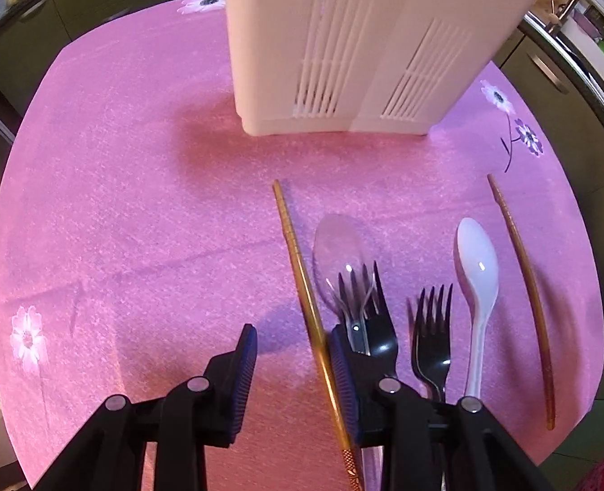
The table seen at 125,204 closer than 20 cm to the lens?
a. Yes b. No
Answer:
a.
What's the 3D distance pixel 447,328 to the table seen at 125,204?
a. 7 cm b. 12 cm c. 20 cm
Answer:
c.
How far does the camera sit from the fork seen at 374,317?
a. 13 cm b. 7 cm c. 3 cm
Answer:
a.
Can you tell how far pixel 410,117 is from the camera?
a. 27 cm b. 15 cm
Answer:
b.
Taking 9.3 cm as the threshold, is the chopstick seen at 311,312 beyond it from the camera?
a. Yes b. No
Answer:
a.
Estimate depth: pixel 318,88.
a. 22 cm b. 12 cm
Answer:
b.
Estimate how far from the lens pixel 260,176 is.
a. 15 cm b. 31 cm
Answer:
a.
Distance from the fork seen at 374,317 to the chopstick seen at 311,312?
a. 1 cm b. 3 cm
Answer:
b.
